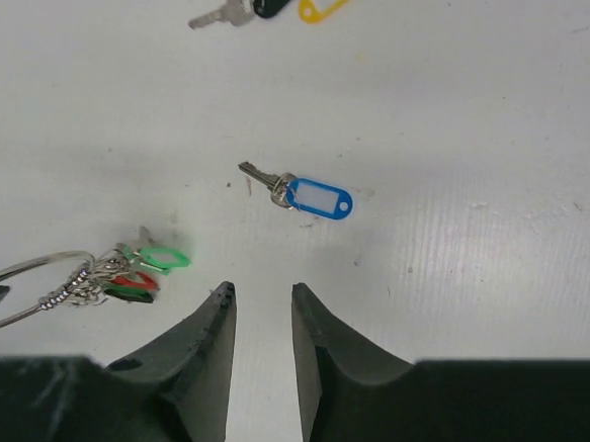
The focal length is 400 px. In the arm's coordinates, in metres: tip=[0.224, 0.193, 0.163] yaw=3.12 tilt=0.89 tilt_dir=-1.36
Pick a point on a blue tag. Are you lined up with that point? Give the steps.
Blue tag: at (310, 196)
Spot straight below the gripper: (319, 264)
Offset right in the picture: about -0.007 m
Offset up in the picture: about 0.050 m
Picture right, in the arm's axes = (cos(yaw), sin(yaw)) = (cos(3.12), sin(3.12)) = (-1.000, 0.022)
Picture up, in the arm's axes = (-sin(yaw), cos(yaw)) = (-0.022, -1.000)
Move = offset right * picture right + offset up * picture up = -0.007 * (-1.000, 0.022) + 0.050 * (-0.022, -1.000) = (0.006, -0.050) m
Target = tip + move = (0.224, 0.193) + (0.006, -0.050) = (0.230, 0.143) m
Distance to move = sqrt(0.006^2 + (-0.050)^2) = 0.050 m
Lined up (within 0.02 m)? 0.050 >= 0.02, so no
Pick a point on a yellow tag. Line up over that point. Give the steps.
Yellow tag: at (310, 14)
Spot straight below the gripper: (319, 264)
Offset right in the picture: about -0.007 m
Offset up in the picture: about 0.179 m
Picture right, in the arm's axes = (cos(yaw), sin(yaw)) = (cos(3.12), sin(3.12)) = (-1.000, 0.022)
Picture up, in the arm's axes = (-sin(yaw), cos(yaw)) = (-0.022, -1.000)
Move = offset right * picture right + offset up * picture up = -0.007 * (-1.000, 0.022) + 0.179 * (-0.022, -1.000) = (0.003, -0.179) m
Target = tip + move = (0.224, 0.193) + (0.003, -0.179) = (0.227, 0.014) m
Distance to move = sqrt(0.003^2 + (-0.179)^2) = 0.179 m
Lined up before moving (within 0.02 m)? 0.179 >= 0.02, so no
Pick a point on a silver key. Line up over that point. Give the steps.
Silver key: at (220, 14)
Spot straight below the gripper: (319, 264)
Offset right in the picture: about -0.076 m
Offset up in the picture: about 0.188 m
Picture right, in the arm's axes = (cos(yaw), sin(yaw)) = (cos(3.12), sin(3.12)) = (-1.000, 0.022)
Picture up, in the arm's axes = (-sin(yaw), cos(yaw)) = (-0.022, -1.000)
Move = offset right * picture right + offset up * picture up = -0.076 * (-1.000, 0.022) + 0.188 * (-0.022, -1.000) = (0.072, -0.190) m
Target = tip + move = (0.224, 0.193) + (0.072, -0.190) = (0.296, 0.003) m
Distance to move = sqrt(0.072^2 + (-0.190)^2) = 0.203 m
Lined up before moving (within 0.02 m)? 0.203 >= 0.02, so no
